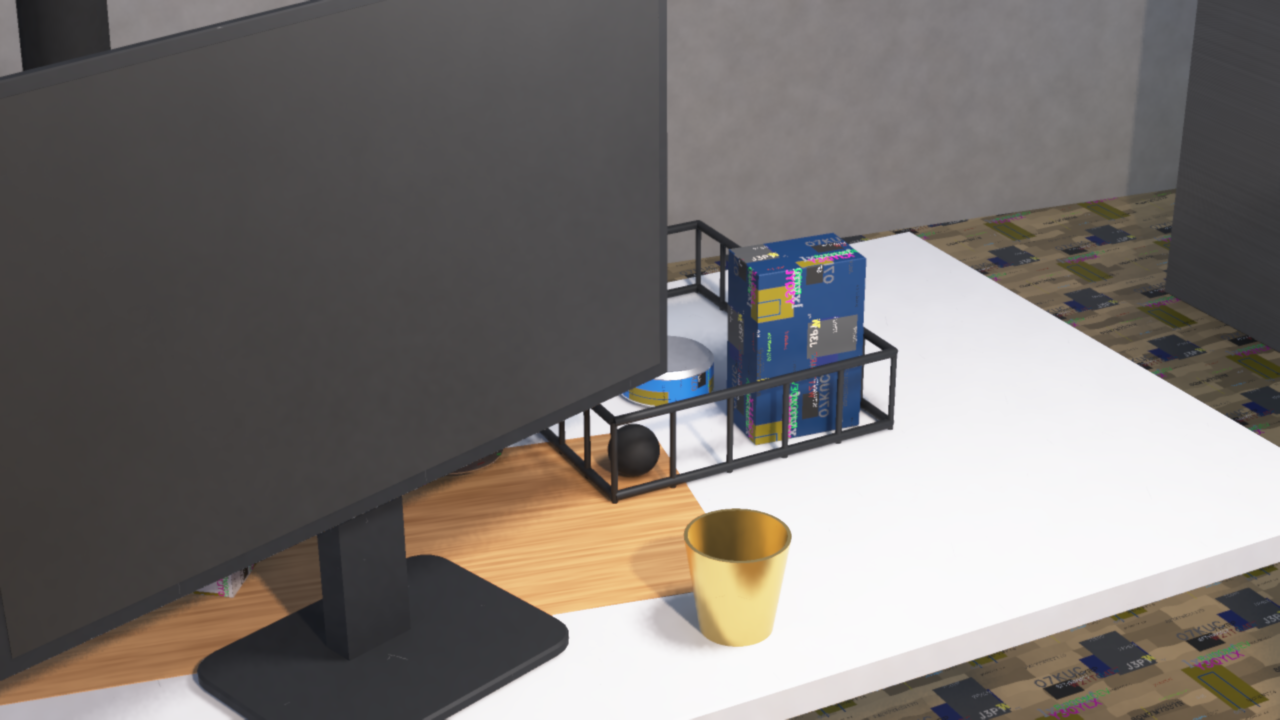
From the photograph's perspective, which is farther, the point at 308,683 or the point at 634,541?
the point at 634,541

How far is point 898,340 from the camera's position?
6.166 feet

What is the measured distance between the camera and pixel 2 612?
1156 millimetres

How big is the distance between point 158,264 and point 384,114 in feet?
0.583

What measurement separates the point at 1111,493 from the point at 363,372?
0.644 m

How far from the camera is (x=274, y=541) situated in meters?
1.292

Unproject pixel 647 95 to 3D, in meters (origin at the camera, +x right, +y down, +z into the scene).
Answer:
(0.005, -0.186, 1.423)

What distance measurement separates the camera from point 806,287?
5.399ft

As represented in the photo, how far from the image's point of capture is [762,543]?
1444mm

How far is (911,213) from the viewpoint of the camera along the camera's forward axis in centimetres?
442.5

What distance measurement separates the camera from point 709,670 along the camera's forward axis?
1394 mm

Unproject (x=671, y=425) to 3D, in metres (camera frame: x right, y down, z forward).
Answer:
(0.025, 0.052, 1.602)

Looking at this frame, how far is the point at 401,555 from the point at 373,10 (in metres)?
0.387

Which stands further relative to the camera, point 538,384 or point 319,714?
point 538,384

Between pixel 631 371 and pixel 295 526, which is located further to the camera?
pixel 631 371

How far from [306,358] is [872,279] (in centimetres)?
86.8

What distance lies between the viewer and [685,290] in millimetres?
1969
